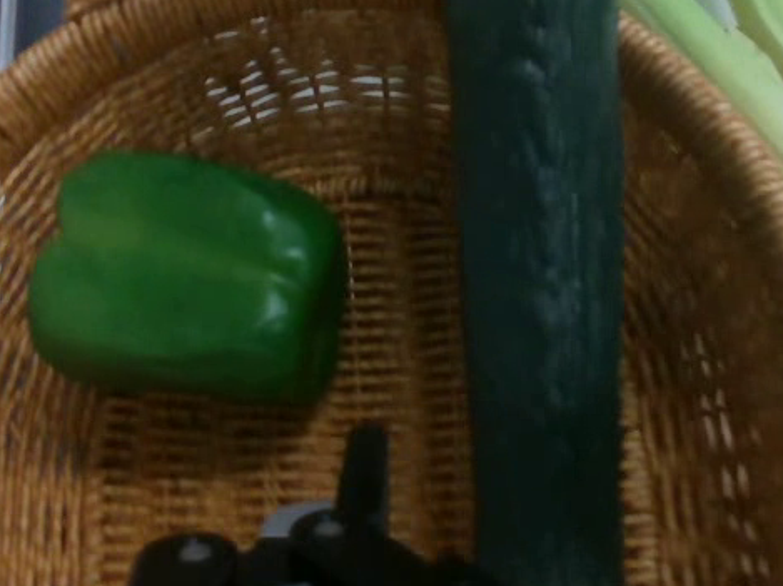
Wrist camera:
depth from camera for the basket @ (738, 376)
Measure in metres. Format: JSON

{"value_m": 0.264}

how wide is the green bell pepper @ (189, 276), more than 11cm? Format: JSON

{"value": false}

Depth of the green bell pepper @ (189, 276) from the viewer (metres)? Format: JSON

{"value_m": 0.266}

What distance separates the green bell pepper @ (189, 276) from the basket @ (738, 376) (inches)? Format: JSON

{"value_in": 5.7}

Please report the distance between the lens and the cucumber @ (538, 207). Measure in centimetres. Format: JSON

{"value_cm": 23.1}

